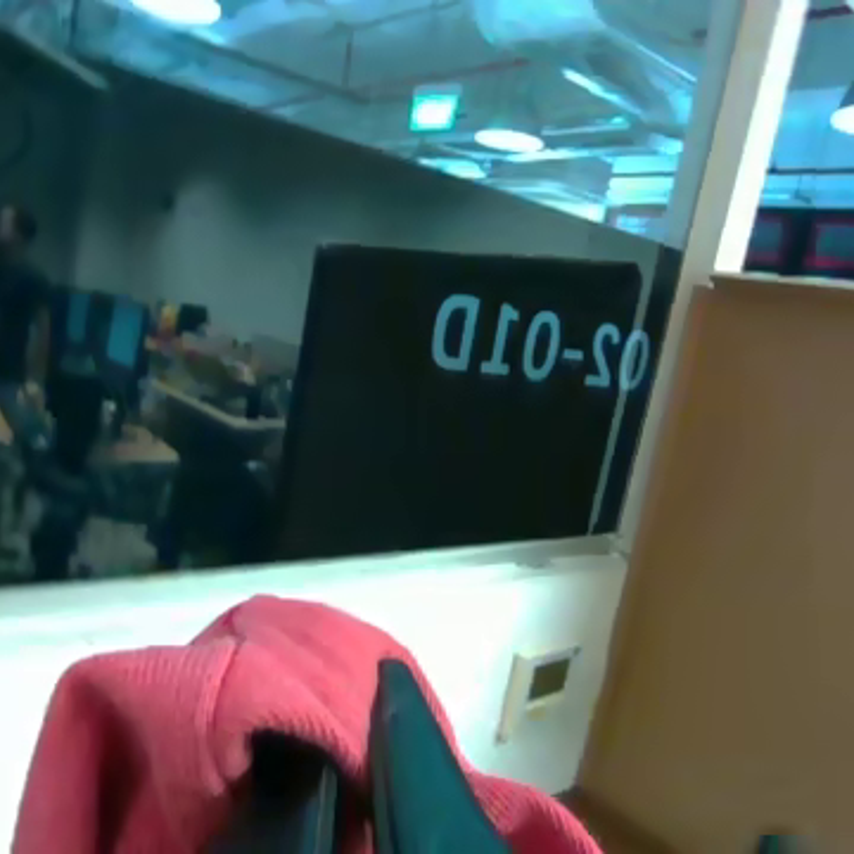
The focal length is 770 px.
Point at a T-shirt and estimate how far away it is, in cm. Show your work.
Location: (10, 283)
Edge pixels: (8, 262), (8, 380)
Apparent span = 380 - 262 = 118 px
Actual span: about 8.9 cm
Depth = focal length * actual span / apparent span = 770 * 8.9 / 118 = 58.1 cm
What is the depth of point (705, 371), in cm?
101.2
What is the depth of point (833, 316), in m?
0.885
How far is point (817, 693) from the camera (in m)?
0.927
